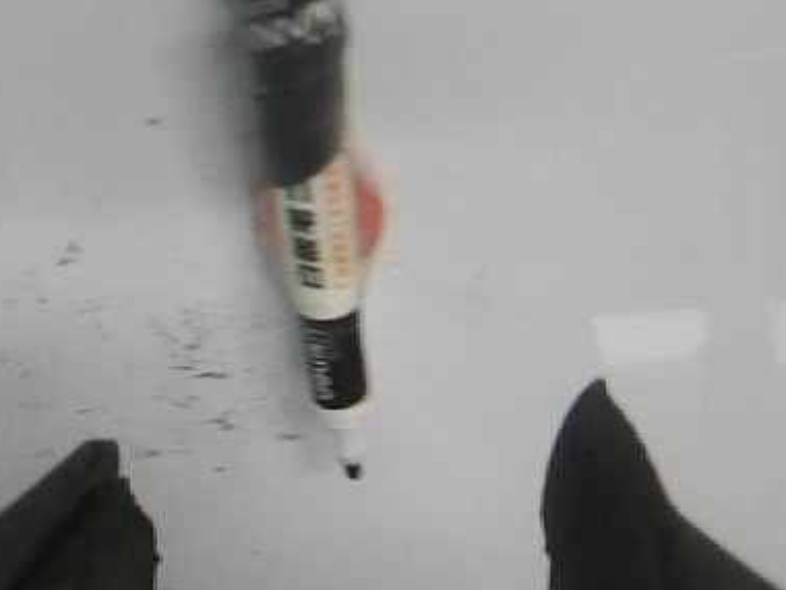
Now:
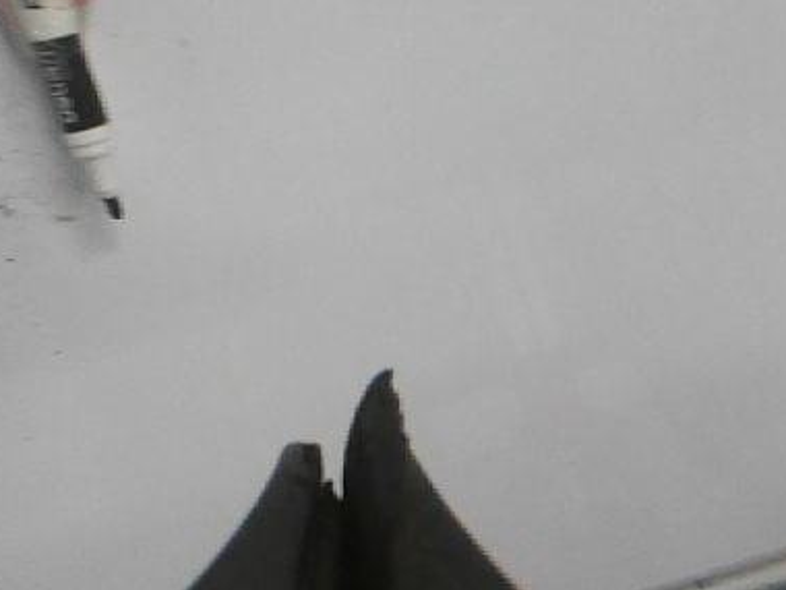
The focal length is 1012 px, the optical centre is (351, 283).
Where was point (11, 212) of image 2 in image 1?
[230, 426]
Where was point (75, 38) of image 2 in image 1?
[353, 316]
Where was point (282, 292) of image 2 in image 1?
[518, 527]
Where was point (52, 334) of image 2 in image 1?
[254, 539]
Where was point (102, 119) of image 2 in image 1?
[362, 391]
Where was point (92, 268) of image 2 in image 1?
[310, 485]
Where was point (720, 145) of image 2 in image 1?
out of view
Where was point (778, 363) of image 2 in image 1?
out of view
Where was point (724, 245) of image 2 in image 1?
out of view
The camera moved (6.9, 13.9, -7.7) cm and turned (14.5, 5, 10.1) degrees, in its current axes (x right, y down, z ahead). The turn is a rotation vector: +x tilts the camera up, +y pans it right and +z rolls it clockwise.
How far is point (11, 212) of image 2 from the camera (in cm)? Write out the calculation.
Same point in image 1: (230, 426)
Lens distortion: small
Corrected for the turn = (230, 426) rotated by (-14.5, -5, -10.1) degrees = (180, 736)
Disparity in y = 736 - 212 = 524 px
Pixels from centre = 736 - 283 = 453 px
Depth = (focal length * move down - pixels from centre * move ahead) / disparity = (1012 * 13.9 - 453 * (-7.7)) / 524 = (14066.8 - (-3488.1)) / 524 = 17554.9 / 524 = 33.5 cm
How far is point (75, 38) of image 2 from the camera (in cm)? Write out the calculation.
Same point in image 1: (353, 316)
Lens distortion: small
Corrected for the turn = (353, 316) rotated by (-14.5, -5, -10.1) degrees = (292, 587)
Disparity in y = 587 - 38 = 549 px
Pixels from centre = 587 - 283 = 304 px
Depth = (focal length * move down - pixels from centre * move ahead) / disparity = (1012 * 13.9 - 304 * (-7.7)) / 549 = (14066.8 - (-2340.8)) / 549 = 16407.6 / 549 = 29.9 cm
